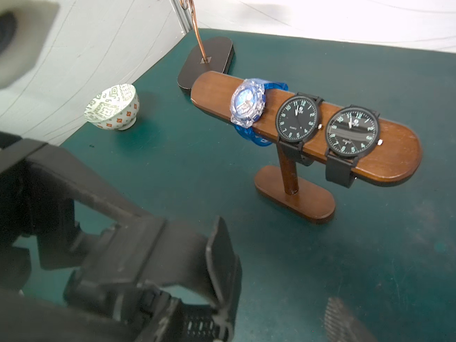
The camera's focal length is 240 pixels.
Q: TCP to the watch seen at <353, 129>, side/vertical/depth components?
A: Right: 7.9 cm, up: 3.7 cm, forward: 12.0 cm
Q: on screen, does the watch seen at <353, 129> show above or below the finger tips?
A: Above
